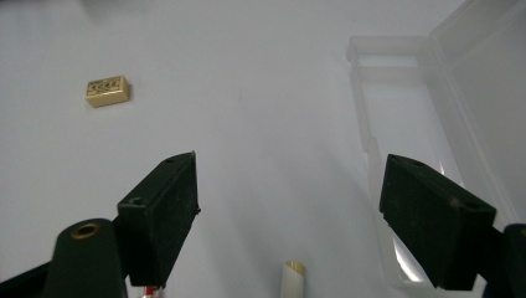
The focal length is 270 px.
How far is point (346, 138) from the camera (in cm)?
21.8
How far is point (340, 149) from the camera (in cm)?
21.2
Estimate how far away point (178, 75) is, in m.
0.262
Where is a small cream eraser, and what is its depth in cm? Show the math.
Position in the image: (107, 90)
Edge pixels: (104, 78), (109, 104)
Apparent size = √((109 - 104)² + (104 - 78)²) = 26 px
Real size ≈ 2.4 cm
Distance = focal length · real size / apparent size = 270 · 2.4 / 26 = 24.9 cm
